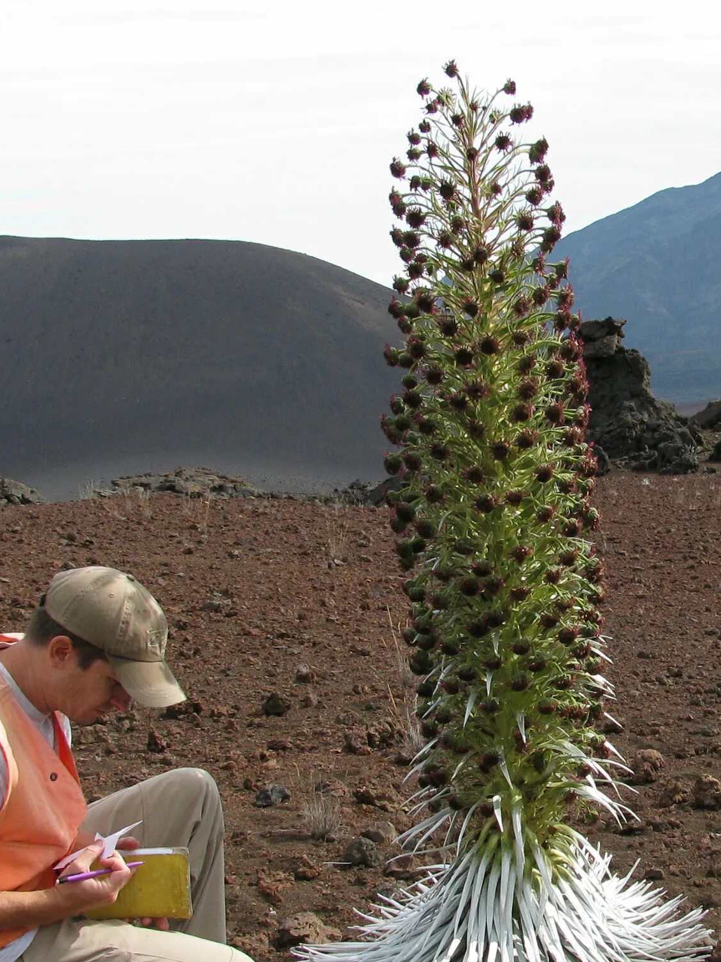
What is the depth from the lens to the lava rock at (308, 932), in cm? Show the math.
Opposite edges: (271, 940), (335, 930)
Physical span parallel to the image plane ≈ 17.2 cm
Apparent span = √((335 - 271)² + (940 - 930)²) = 65 px
Focal length ≈ 1460 px
Distance from the camera = focal length × physical span / apparent span = 1460 × 17.2 / 65 = 386.3 cm
